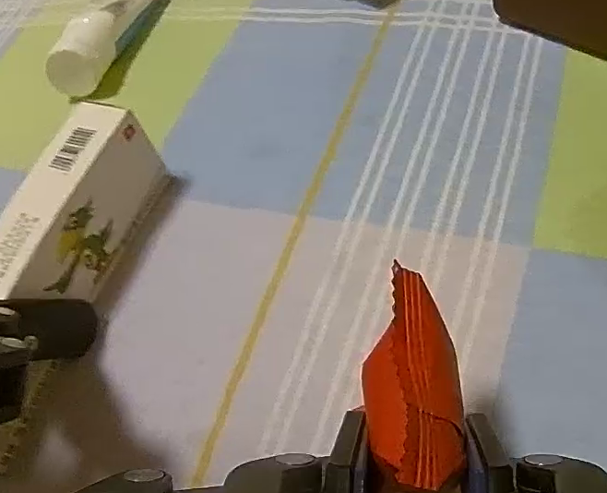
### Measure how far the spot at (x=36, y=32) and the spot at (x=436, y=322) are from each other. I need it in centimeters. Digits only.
32.1

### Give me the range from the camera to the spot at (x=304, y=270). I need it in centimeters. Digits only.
22.3

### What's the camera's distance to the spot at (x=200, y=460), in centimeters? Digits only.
19.9

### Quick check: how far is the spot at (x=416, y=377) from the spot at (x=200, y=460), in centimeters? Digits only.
10.0

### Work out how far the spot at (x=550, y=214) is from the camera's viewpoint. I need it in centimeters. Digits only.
20.8

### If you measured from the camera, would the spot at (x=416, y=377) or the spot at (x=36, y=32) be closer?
spot at (x=416, y=377)

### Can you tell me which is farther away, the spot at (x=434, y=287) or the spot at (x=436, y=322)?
spot at (x=434, y=287)

